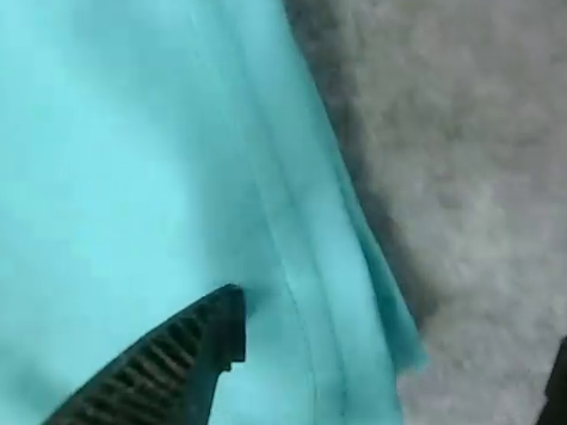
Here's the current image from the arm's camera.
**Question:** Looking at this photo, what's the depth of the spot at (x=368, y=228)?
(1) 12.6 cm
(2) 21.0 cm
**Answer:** 1

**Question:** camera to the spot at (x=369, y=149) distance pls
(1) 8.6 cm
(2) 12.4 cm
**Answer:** 2

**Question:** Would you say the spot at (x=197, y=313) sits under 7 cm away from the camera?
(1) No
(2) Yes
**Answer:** 1

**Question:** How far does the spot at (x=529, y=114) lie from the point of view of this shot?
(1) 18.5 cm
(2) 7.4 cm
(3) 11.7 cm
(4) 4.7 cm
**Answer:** 3

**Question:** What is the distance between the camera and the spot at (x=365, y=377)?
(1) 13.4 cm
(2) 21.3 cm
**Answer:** 1

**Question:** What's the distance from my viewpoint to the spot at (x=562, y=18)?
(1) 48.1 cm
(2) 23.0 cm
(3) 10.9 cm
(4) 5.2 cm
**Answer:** 3

